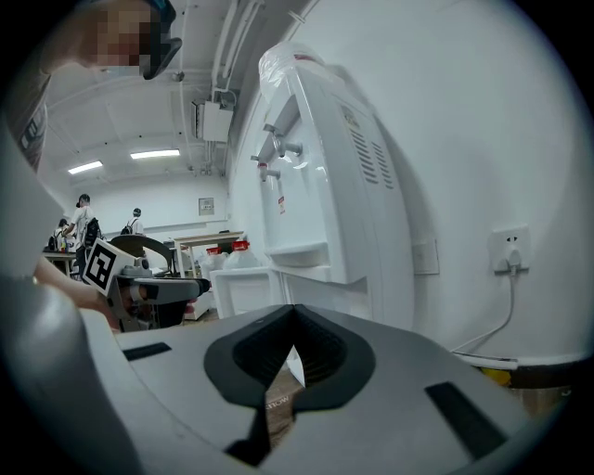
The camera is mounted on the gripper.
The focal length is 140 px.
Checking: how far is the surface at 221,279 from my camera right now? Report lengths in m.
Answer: approximately 0.502 m
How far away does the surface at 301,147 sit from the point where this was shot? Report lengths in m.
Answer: approximately 0.261 m
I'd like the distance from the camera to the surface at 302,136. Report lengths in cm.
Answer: approximately 25.6 cm
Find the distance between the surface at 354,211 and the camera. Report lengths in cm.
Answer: approximately 18.7 cm
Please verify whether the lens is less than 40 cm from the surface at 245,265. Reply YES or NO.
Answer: NO
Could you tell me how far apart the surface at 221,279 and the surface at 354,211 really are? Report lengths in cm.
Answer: approximately 53.7 cm
